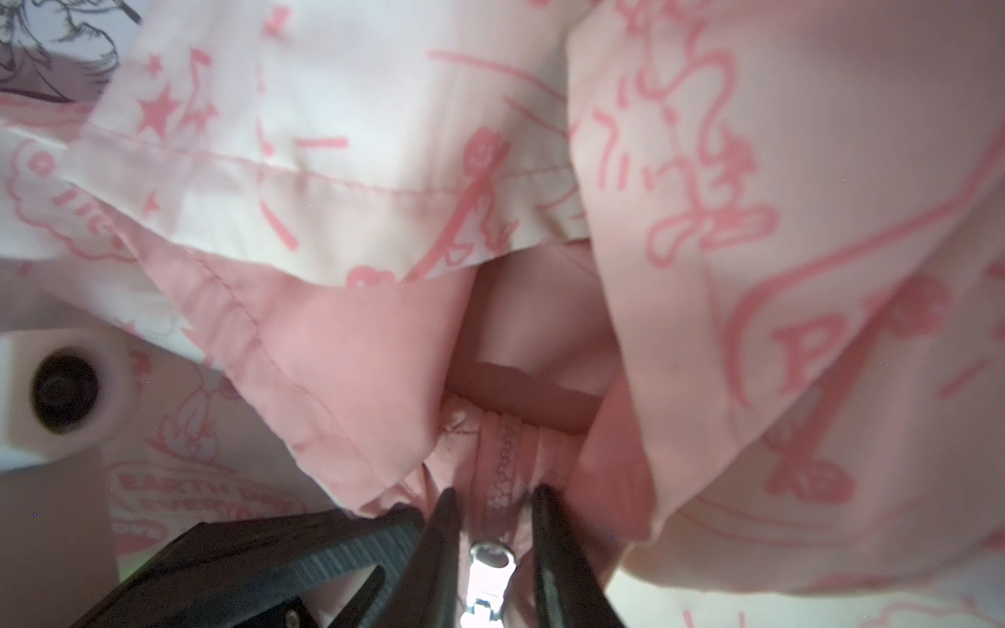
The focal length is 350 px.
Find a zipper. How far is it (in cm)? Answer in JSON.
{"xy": [493, 561], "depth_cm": 9.6}
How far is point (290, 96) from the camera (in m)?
0.054
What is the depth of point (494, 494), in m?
0.094
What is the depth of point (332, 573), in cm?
9.4
